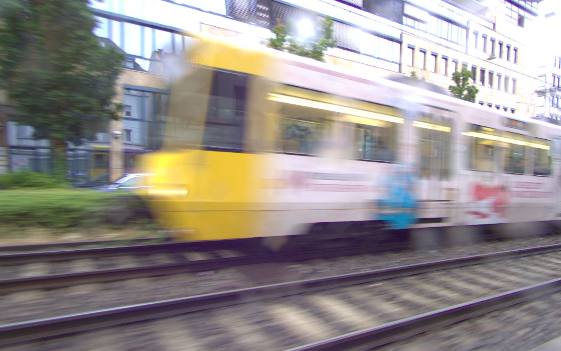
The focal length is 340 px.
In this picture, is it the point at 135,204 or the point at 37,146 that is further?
the point at 37,146

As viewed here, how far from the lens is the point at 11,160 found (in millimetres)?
15606

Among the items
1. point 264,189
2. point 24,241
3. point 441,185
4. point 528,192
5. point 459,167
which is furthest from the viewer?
point 528,192

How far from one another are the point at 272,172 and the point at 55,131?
11398mm

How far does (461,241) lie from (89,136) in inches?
678

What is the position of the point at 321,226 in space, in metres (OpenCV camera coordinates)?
(0.74, 0.90, 6.11)

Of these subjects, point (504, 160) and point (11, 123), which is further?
point (11, 123)

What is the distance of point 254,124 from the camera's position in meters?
5.65

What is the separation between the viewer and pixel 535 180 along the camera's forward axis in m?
10.6

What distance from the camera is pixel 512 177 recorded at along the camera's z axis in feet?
32.0

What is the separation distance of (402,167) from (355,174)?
133 centimetres

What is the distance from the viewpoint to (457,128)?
8.63 metres

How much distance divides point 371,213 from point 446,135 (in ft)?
9.40

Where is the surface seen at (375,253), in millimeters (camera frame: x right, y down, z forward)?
(2026, 1612, 7220)

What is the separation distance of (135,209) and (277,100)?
14.8ft

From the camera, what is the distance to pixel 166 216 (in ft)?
19.0

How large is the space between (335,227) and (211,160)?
8.84 ft

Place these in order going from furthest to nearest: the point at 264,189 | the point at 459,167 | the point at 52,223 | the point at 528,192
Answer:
the point at 528,192, the point at 459,167, the point at 52,223, the point at 264,189

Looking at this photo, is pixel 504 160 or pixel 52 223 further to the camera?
pixel 504 160

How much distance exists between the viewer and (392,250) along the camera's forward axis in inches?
300

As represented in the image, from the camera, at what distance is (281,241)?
5.60m

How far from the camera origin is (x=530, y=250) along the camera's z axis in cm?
822

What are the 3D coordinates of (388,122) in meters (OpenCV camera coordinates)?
(3.20, -1.51, 10.20)
